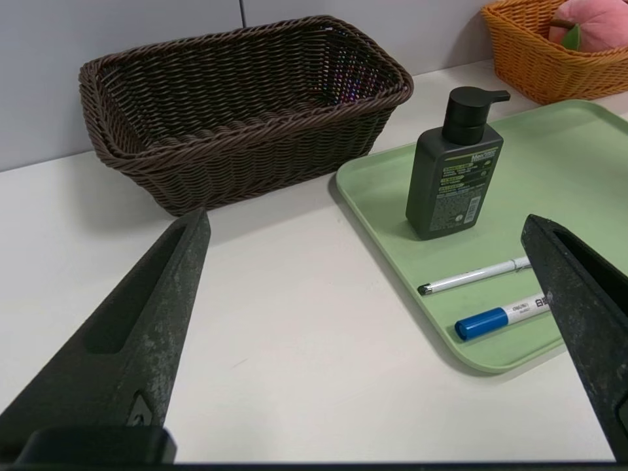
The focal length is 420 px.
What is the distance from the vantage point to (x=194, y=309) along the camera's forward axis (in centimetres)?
35.3

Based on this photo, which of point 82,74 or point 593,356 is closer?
point 593,356

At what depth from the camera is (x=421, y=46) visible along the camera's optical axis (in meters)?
0.590

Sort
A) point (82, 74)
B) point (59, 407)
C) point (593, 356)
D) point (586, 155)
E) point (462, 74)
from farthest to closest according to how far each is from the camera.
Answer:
point (462, 74), point (586, 155), point (82, 74), point (593, 356), point (59, 407)

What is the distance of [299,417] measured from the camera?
28.9 centimetres

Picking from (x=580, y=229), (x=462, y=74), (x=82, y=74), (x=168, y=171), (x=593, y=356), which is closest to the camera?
(x=593, y=356)

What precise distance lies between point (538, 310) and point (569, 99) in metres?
0.352

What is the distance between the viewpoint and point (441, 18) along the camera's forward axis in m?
0.571

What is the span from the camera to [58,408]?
0.210 feet

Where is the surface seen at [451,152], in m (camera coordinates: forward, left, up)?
(0.321, -0.107, 0.064)

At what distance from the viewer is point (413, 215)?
38.8 centimetres

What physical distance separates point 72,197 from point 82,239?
7.0 centimetres

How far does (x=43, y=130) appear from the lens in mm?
478

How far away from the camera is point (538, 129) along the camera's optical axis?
1.665 ft

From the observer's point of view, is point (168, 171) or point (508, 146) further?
point (508, 146)

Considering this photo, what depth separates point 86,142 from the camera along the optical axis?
1.656ft

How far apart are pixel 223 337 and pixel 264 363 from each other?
0.135 feet

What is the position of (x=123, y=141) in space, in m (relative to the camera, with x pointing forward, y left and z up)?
(0.411, 0.182, 0.090)

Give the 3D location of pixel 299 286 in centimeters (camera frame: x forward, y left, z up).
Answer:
(36.5, 1.2, -4.4)

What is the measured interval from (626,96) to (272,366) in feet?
1.965

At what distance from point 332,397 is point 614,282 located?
0.785 ft

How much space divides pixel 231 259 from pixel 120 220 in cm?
13.2

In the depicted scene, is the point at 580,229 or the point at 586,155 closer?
the point at 580,229
